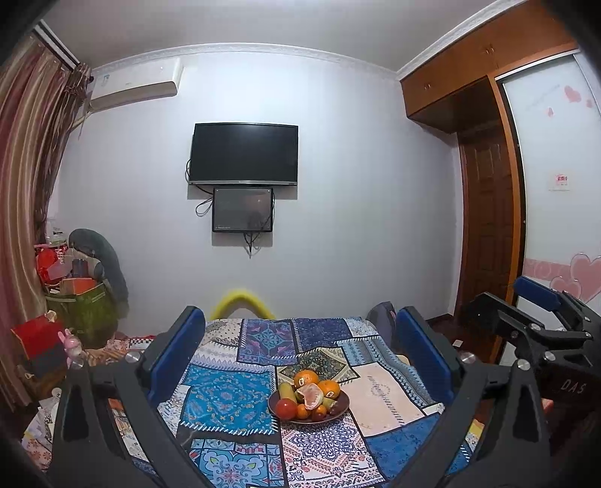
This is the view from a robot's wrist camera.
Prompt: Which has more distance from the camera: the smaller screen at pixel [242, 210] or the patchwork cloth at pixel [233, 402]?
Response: the smaller screen

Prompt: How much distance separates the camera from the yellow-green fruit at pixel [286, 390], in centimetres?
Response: 47.6 centimetres

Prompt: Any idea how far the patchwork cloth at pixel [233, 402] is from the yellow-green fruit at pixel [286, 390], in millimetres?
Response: 136 millimetres

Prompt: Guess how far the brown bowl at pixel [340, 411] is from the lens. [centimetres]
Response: 41.0 centimetres

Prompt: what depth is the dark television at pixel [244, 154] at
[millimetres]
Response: 1403 millimetres

